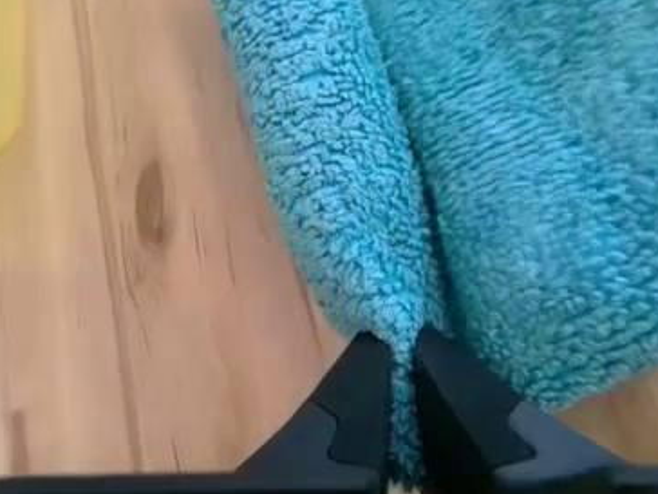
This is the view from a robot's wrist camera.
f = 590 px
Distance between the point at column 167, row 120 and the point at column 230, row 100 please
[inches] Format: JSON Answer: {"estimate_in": 1.2}
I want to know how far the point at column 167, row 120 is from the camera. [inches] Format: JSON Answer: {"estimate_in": 7.5}
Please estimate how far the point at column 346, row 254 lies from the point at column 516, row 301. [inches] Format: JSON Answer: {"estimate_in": 1.2}
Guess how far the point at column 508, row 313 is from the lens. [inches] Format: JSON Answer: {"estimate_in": 4.1}
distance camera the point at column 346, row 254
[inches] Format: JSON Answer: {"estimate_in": 4.2}
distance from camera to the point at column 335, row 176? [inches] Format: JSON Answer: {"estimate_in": 4.4}
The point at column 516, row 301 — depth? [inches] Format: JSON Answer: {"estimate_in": 4.1}
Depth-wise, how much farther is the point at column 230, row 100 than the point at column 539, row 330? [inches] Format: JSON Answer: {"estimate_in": 2.8}
